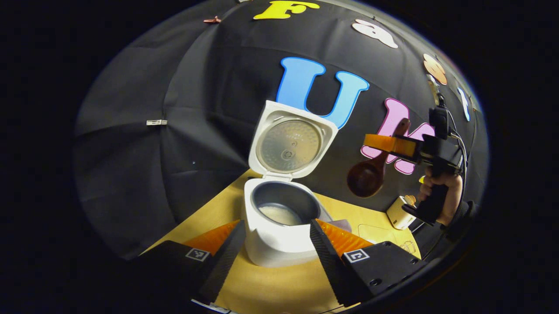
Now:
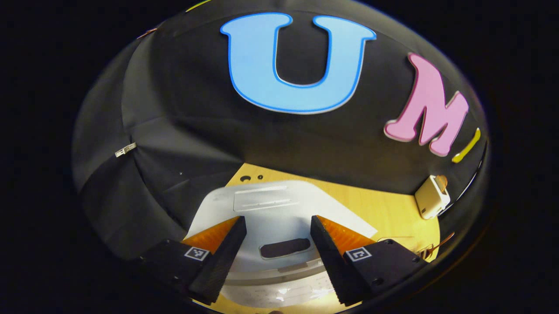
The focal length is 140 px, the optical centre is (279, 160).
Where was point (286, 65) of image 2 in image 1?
[311, 100]
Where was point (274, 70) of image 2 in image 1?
[304, 102]
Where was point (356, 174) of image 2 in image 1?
[338, 185]
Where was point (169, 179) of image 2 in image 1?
[181, 164]
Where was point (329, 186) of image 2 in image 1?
[317, 195]
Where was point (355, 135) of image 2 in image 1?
[341, 153]
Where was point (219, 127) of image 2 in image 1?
[248, 132]
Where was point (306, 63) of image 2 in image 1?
[323, 101]
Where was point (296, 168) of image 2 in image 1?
hidden
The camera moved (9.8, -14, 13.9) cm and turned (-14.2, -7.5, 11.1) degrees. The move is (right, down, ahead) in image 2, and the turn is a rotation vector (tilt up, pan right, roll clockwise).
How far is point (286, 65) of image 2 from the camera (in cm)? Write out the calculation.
Match in image 1: (311, 100)
Lens distortion: too large to triangulate
Depth by eye ≈ 22.7 cm
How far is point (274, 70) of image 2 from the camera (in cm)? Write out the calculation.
Match in image 1: (304, 102)
Lens distortion: too large to triangulate
Depth by eye ≈ 24.0 cm
